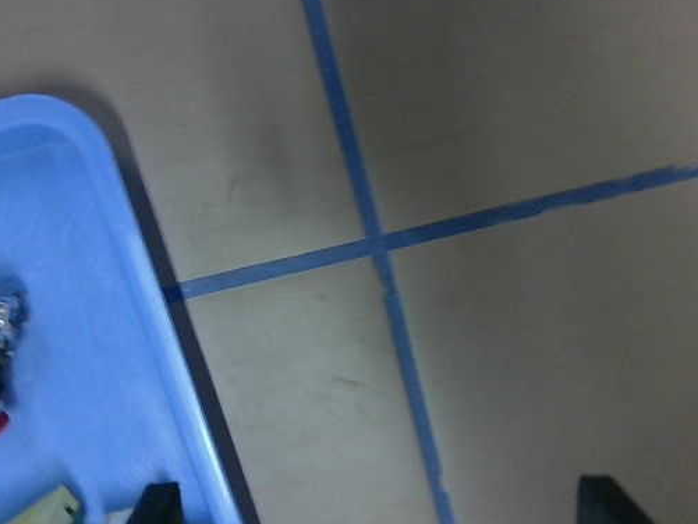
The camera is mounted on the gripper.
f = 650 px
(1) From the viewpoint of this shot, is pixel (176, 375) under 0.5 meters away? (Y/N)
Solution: Y.
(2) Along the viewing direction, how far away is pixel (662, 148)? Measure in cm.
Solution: Around 36.2 centimeters.
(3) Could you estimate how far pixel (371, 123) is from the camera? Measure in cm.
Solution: Around 34.3 centimeters.
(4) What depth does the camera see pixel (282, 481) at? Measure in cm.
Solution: Around 38.0 centimeters.
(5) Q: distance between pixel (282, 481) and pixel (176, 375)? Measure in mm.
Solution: Around 95 millimeters.
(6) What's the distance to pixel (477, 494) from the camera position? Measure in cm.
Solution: Around 39.5 centimeters.
